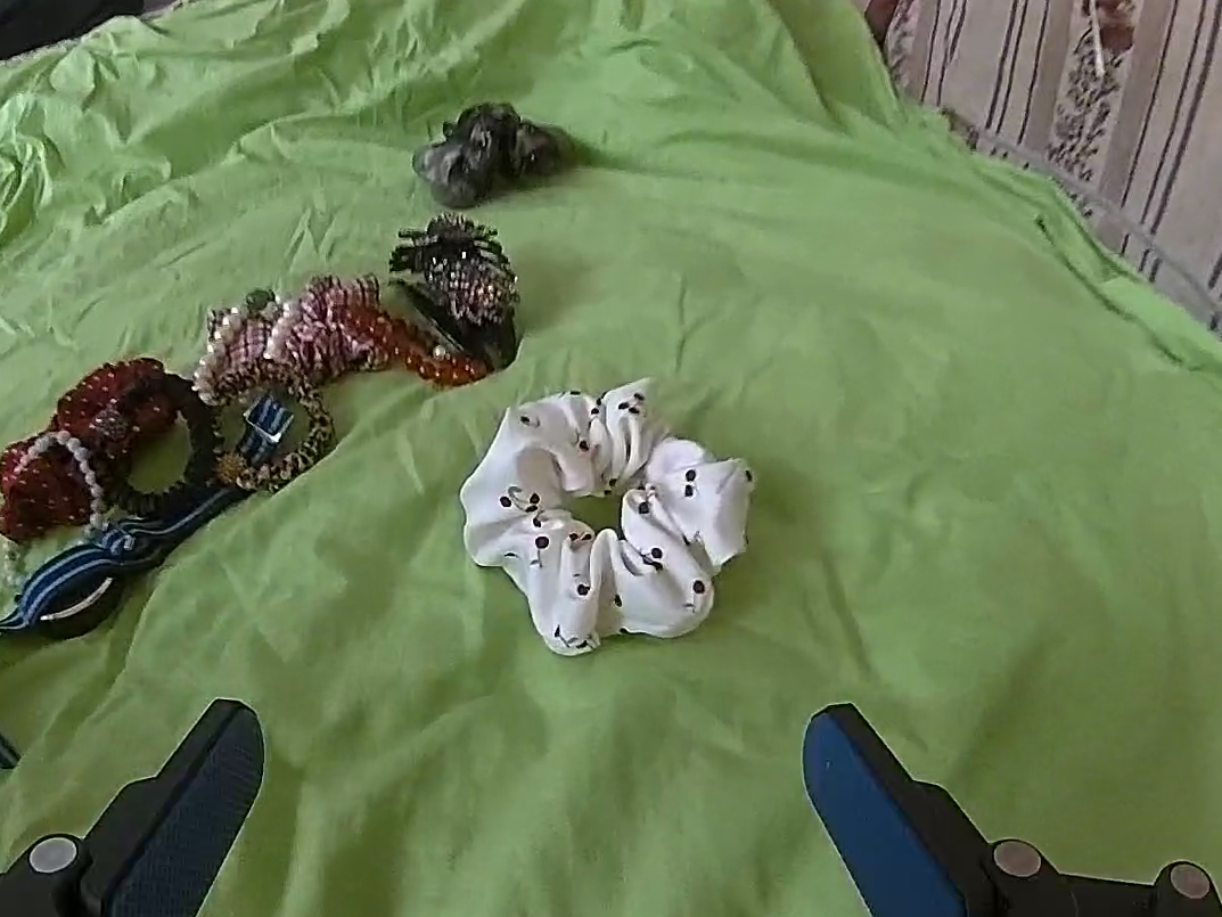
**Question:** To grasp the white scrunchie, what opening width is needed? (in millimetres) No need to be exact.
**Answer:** 81 millimeters

